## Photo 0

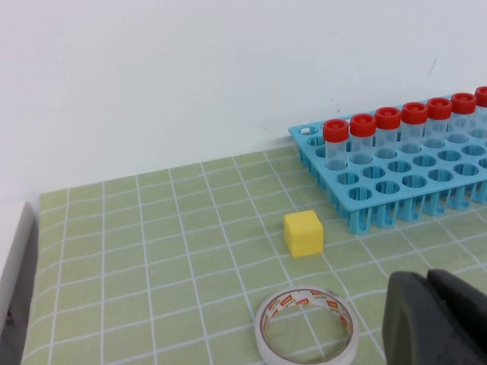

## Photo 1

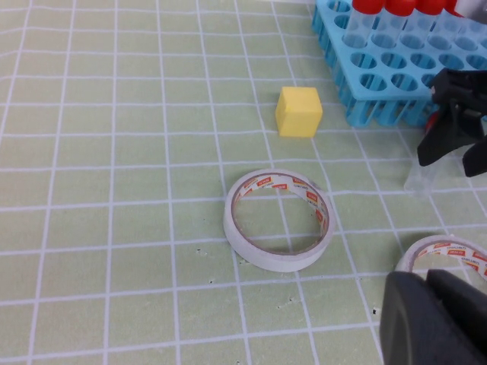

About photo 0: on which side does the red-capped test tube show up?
Right.

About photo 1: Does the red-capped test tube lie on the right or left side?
Right.

